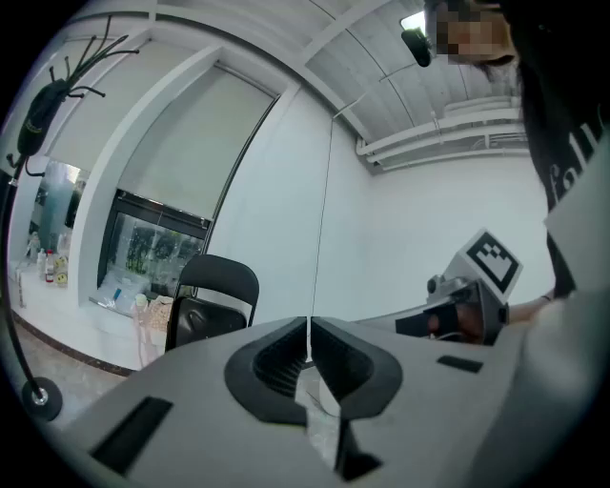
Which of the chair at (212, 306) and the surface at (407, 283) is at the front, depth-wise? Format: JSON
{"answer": "chair at (212, 306)"}
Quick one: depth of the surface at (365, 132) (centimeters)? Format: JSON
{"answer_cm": 142.1}
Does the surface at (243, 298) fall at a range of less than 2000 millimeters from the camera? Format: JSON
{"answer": true}
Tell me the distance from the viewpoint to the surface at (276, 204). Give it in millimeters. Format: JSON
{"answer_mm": 993}
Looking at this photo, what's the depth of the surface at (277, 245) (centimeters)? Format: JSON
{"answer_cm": 101.2}
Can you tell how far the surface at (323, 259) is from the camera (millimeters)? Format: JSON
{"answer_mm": 1299}
